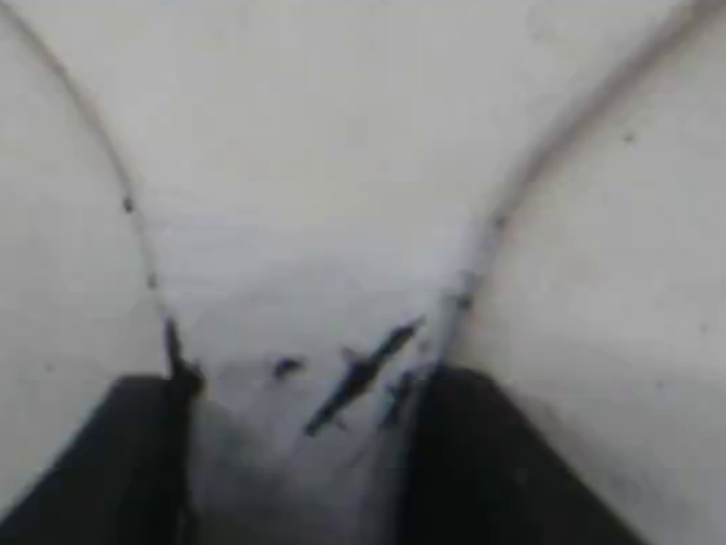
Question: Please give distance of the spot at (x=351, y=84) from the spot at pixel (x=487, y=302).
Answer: about 2.4 cm

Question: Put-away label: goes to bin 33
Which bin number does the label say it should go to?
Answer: Bin 33

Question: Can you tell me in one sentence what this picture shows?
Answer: A blurry close-up of a pale surface with two curved lines running down it, black smudges near the bottom, and dark shapes in the lower left and lower right.

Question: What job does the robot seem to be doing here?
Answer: Can't tell from this photo

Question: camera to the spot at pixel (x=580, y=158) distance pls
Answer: about 11.3 cm

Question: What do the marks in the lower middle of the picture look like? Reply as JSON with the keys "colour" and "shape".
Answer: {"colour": "black", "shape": "irregular streaks and blotches"}

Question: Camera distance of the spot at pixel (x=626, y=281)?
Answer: about 11.4 cm

